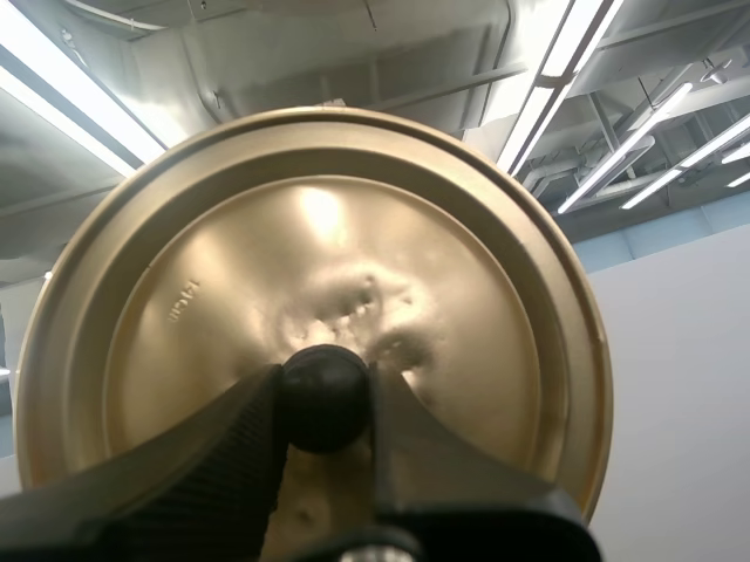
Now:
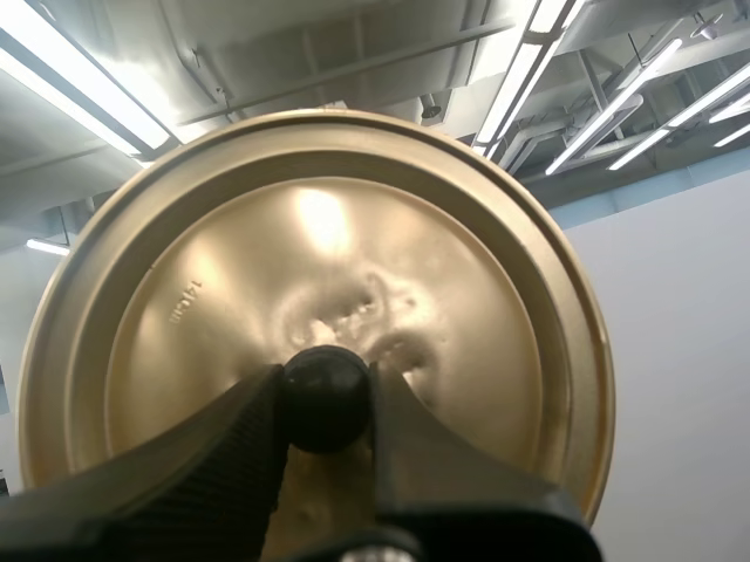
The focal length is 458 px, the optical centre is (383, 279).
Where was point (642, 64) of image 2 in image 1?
[653, 107]
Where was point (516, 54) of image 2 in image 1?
[528, 97]
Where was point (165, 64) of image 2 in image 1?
[187, 105]
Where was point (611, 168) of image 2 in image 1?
[623, 206]
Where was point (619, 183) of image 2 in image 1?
[632, 221]
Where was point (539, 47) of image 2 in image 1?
[551, 90]
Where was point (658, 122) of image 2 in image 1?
[669, 162]
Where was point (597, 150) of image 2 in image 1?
[609, 189]
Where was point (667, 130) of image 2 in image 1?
[679, 170]
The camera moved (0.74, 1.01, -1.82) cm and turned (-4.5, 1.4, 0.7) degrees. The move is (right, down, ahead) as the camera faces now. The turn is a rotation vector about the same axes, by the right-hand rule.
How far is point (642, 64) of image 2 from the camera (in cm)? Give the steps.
Match in image 1: (653, 107)
Lens distortion: small
Without the rotation = (653, 107) rotated by (4.5, -1.4, -0.7) degrees = (644, 64)
Disparity in x = 644 − 642 = 2 px, too small to triangulate
Depth ≈ 332.8 cm
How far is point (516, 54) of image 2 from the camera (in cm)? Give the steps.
Match in image 1: (528, 97)
Lens distortion: small
Without the rotation = (528, 97) rotated by (4.5, -1.4, -0.7) degrees = (518, 54)
Disparity in x = 518 − 516 = 2 px, too small to triangulate
Depth ≈ 242.7 cm
